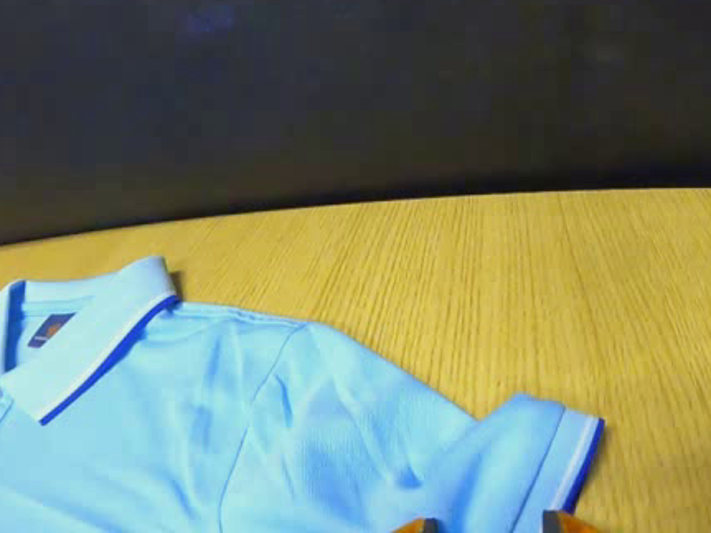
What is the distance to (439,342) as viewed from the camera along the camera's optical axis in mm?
215

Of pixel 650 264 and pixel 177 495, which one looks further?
pixel 650 264

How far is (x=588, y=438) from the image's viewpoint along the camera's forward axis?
0.148 m

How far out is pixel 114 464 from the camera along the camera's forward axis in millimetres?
190

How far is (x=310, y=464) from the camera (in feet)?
0.566

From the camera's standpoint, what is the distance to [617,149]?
288 millimetres

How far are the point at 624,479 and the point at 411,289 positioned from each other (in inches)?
5.48

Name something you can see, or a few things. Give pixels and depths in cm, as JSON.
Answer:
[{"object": "shirt", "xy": [98, 482], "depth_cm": 18.2}]

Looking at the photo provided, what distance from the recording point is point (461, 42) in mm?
265

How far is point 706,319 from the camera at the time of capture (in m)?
0.187

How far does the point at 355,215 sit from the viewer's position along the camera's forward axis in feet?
1.072

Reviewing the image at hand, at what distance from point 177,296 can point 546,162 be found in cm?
23.8

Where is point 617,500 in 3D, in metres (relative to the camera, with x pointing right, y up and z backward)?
(0.078, -0.083, -0.134)

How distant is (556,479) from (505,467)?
16 millimetres

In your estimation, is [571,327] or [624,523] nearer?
[624,523]

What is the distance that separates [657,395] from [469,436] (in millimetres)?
73

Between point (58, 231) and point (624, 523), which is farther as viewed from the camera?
point (58, 231)

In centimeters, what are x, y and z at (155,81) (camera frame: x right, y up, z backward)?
(-13.6, 13.3, -30.8)
